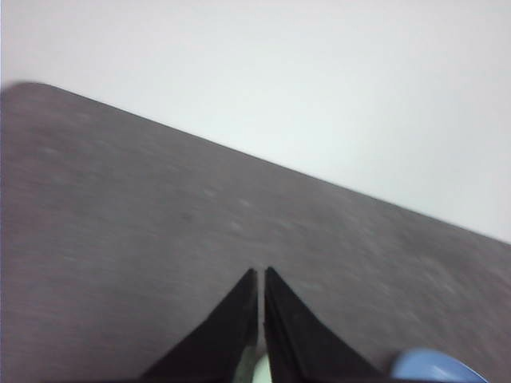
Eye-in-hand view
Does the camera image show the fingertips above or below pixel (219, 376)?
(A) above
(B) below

A

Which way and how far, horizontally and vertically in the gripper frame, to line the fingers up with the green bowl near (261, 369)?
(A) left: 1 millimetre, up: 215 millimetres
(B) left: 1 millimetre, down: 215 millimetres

B

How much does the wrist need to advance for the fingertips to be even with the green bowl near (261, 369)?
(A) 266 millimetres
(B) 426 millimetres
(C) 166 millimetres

C

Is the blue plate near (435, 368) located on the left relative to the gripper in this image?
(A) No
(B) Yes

A

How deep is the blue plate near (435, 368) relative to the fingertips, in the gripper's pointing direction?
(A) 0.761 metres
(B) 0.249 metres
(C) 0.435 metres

B

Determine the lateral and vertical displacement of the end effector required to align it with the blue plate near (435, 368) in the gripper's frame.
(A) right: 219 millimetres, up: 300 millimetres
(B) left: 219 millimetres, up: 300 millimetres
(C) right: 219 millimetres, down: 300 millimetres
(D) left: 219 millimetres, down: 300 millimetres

C

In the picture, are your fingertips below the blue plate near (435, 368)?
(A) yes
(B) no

B

